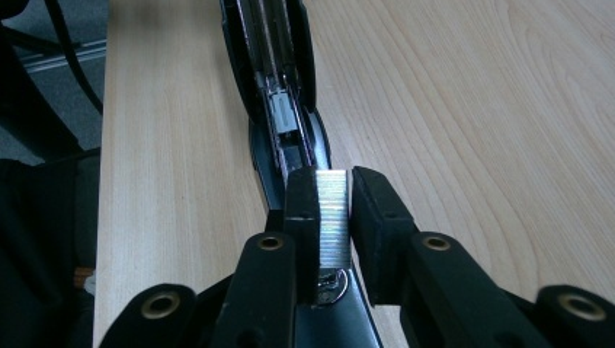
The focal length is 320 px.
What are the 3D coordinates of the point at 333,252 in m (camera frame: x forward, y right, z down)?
(0.096, 0.008, 0.024)

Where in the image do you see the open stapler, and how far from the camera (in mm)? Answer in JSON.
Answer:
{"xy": [279, 108], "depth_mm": 192}

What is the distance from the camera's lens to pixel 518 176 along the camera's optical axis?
0.209 m

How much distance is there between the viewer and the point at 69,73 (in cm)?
115.9

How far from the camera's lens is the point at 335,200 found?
4.05 inches

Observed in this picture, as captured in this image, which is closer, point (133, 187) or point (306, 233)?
point (306, 233)

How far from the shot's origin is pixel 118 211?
213 mm

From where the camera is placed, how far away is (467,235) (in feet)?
0.637

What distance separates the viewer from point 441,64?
0.256m

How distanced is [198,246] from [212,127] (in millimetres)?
91

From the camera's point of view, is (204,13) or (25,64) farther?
(25,64)

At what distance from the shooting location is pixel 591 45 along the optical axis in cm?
25.6

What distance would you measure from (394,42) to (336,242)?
0.227m

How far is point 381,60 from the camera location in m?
0.261

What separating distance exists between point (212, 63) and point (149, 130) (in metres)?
0.079

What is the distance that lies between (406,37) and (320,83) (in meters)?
0.090

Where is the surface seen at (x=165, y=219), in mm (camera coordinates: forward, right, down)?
(209, -95, 30)

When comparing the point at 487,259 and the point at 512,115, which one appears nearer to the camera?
the point at 487,259
